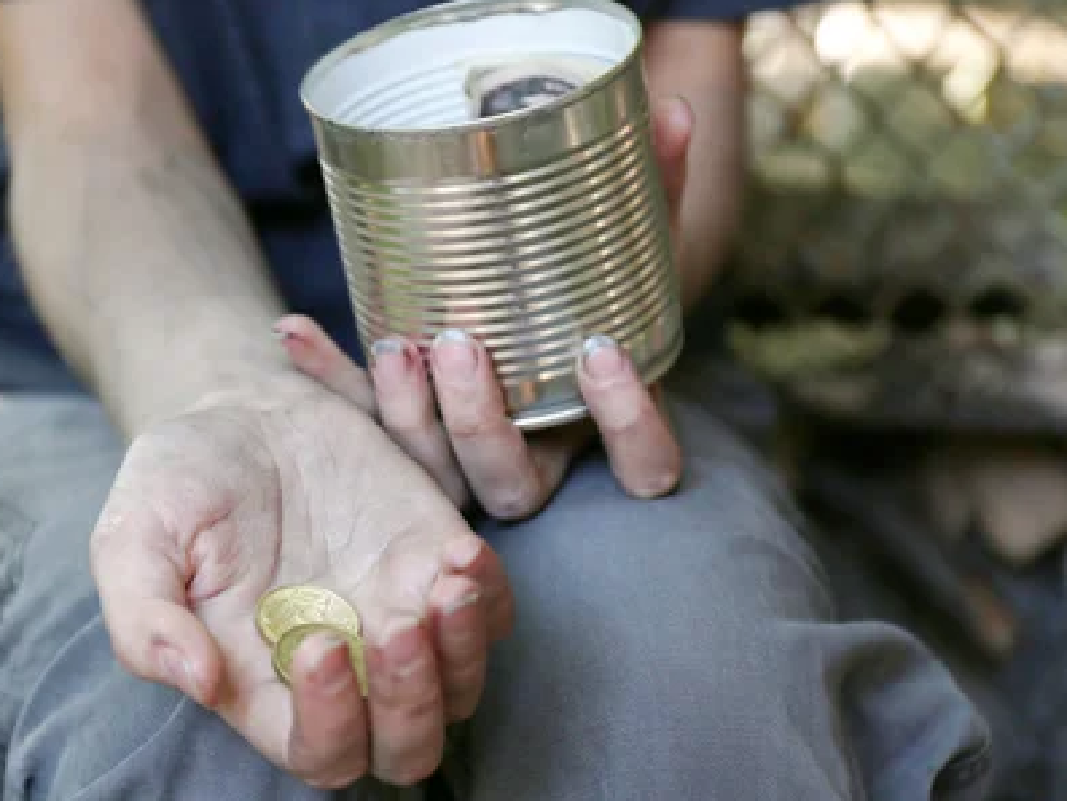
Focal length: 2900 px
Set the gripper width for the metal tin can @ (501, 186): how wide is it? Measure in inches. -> 3 inches.
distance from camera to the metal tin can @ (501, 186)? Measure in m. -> 0.69 meters.
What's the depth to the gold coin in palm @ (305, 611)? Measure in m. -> 0.71 meters.
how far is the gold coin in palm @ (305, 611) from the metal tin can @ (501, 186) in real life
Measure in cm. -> 11 centimeters.
